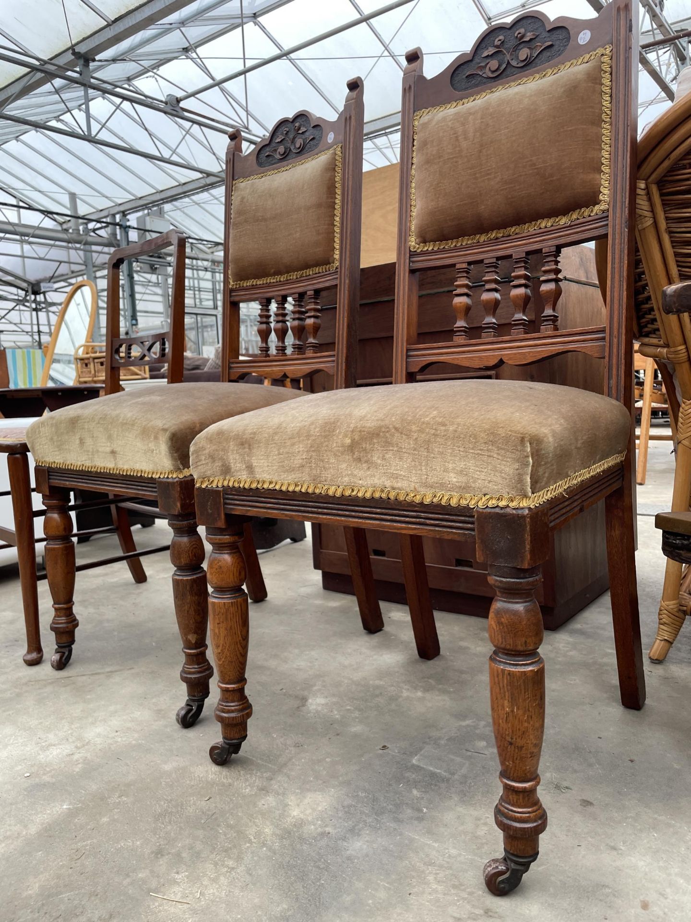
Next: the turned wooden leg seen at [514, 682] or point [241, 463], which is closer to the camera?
The turned wooden leg seen at [514, 682]
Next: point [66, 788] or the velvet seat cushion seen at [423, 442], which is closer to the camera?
The velvet seat cushion seen at [423, 442]
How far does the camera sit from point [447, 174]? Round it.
139 centimeters
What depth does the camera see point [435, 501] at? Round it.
99 centimeters
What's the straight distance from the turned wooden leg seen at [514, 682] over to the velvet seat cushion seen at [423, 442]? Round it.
26 centimeters
